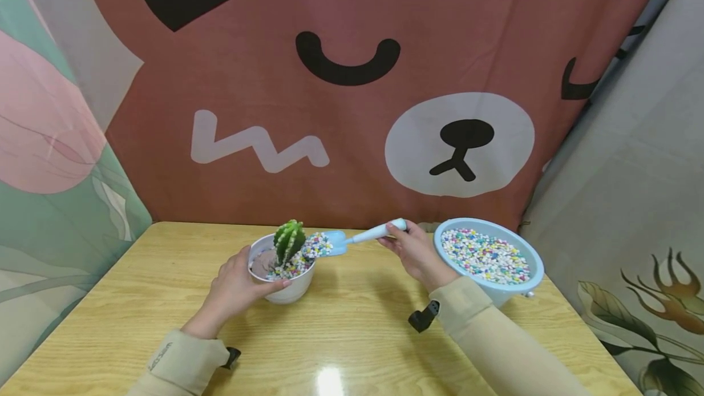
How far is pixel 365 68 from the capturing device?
1.616 ft

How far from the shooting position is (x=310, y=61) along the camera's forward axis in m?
0.47

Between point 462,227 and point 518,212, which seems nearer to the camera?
point 462,227

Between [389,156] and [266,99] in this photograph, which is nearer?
[266,99]

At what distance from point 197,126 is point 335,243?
37.6cm

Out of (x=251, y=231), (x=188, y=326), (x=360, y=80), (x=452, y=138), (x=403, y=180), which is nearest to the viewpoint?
(x=188, y=326)

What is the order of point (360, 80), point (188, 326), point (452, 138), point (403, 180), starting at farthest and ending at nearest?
1. point (403, 180)
2. point (452, 138)
3. point (360, 80)
4. point (188, 326)

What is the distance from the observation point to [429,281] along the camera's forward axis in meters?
0.42

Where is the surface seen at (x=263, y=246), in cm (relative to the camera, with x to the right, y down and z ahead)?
(-17.9, 10.8, 54.5)

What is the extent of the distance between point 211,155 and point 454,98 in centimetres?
51.6

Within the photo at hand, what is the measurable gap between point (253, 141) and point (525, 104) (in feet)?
1.82

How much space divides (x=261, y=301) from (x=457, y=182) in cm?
52.4

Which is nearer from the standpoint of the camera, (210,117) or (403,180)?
(210,117)

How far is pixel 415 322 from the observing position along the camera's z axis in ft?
1.37

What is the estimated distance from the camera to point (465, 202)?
2.311ft

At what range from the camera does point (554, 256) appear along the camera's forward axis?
659mm

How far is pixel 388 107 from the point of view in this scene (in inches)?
21.25

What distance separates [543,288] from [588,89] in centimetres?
50.4

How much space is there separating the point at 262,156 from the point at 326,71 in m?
0.23

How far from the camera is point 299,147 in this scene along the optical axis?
577 millimetres

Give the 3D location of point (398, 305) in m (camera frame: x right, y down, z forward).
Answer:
(0.096, 0.245, 0.555)

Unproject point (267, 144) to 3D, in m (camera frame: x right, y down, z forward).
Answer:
(-0.177, -0.125, 0.568)

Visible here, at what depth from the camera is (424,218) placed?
750 mm
